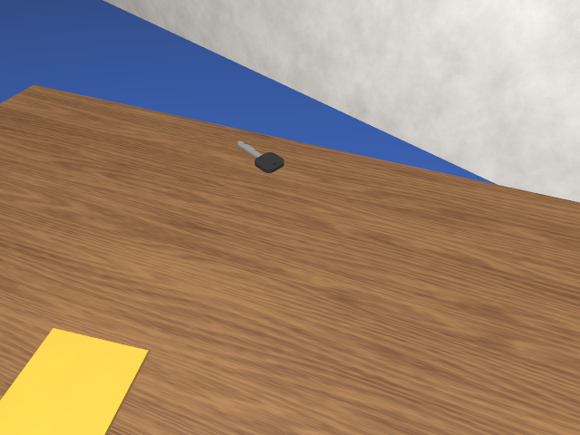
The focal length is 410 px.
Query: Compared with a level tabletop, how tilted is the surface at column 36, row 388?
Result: 0 degrees.
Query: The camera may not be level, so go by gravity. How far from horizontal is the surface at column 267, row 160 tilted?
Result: 1 degree.
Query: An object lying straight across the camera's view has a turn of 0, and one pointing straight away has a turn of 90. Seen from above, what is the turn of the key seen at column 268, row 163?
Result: 46 degrees.
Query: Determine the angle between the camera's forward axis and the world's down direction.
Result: 46 degrees.
